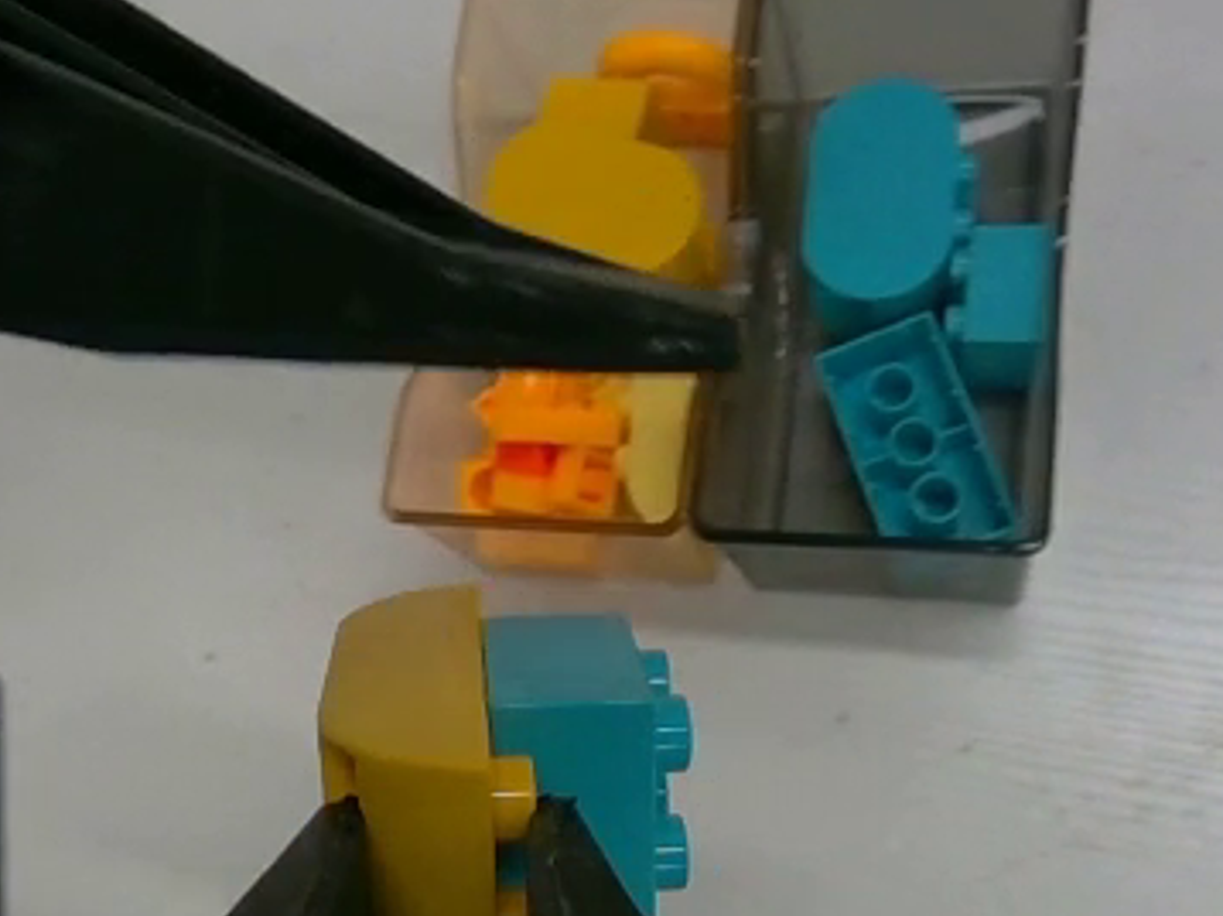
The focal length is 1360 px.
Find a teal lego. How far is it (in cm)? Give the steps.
Location: (1009, 268)
Edges: (999, 227), (999, 391)
Apparent size = 391 − 227 = 164 px
Physical size ≈ 4.1 cm
Distance from the camera = focal length × physical size / apparent size = 1360 × 4.1 / 164 = 34.0 cm
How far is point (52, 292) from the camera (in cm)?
9.2
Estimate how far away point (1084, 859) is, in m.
0.335
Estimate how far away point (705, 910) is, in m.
0.362
